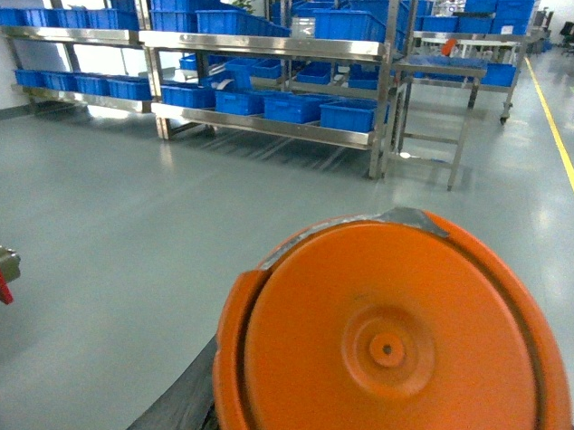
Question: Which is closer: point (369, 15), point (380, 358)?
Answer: Point (380, 358)

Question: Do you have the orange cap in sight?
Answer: Yes

